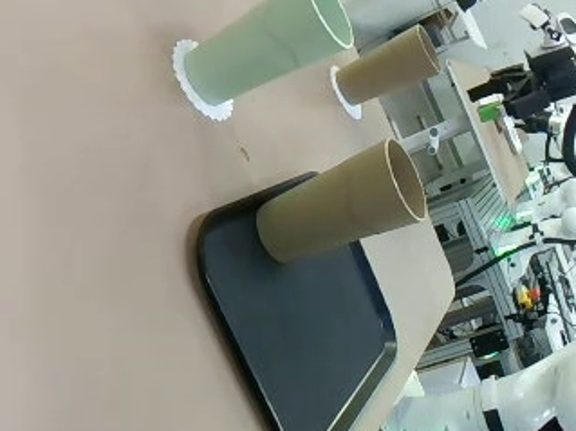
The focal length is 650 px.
Find the distance between pixel <138, 237> and the camera. Answer in inches. Round it.

roughly 20 in

Find the distance between pixel <434, 417> and the camera. Answer in inches. Round it.

roughly 42 in

Find the distance between pixel <513, 421> and the camera. Answer in inches. Round it.

roughly 40 in

Find the distance between pixel <85, 112> and the camera. Answer in inches. Round it.

roughly 20 in

Find the distance between pixel <212, 105> and the camera. Answer in inches. Round it.

roughly 27 in

Find the distance between pixel <381, 408> and the camera. Answer in inches. Round it.

roughly 30 in

